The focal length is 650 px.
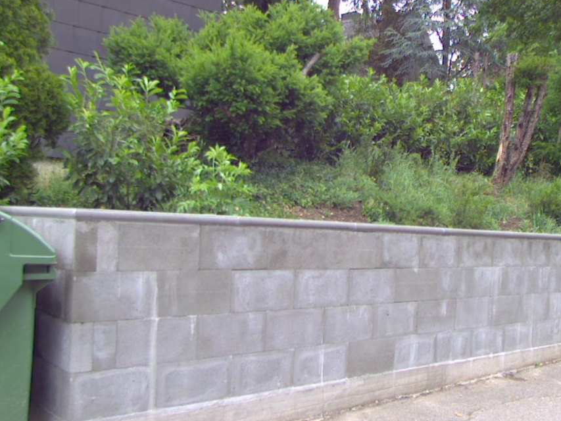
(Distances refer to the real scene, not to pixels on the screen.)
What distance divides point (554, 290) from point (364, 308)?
8.68ft

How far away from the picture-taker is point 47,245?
3137mm

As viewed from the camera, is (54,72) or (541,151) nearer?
(54,72)

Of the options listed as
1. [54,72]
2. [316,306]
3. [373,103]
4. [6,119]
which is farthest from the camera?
[373,103]

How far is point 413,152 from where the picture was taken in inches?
383

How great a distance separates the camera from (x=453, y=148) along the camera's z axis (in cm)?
1146

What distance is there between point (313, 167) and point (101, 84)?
341 cm

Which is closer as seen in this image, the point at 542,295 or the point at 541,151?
the point at 542,295

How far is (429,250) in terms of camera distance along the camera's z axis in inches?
200

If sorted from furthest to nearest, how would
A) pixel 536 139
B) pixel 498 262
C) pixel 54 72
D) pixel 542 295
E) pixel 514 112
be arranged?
pixel 536 139 → pixel 514 112 → pixel 542 295 → pixel 498 262 → pixel 54 72

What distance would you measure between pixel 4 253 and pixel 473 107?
9.95 m

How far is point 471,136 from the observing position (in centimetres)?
1176

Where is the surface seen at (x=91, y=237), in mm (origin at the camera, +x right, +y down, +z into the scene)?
(-971, 134, 3403)

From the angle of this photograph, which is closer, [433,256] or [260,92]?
[433,256]

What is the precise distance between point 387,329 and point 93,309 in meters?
2.26

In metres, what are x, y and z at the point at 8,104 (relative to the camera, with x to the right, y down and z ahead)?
(-1.78, -0.66, 4.40)

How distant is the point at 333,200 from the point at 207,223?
11.0 feet

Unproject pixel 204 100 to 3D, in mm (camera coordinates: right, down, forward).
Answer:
(-744, -1042, 6562)

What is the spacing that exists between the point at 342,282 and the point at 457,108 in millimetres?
7876

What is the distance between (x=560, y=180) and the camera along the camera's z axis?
37.2 feet

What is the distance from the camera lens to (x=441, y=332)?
519 centimetres

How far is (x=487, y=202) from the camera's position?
888cm

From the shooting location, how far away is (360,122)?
379 inches
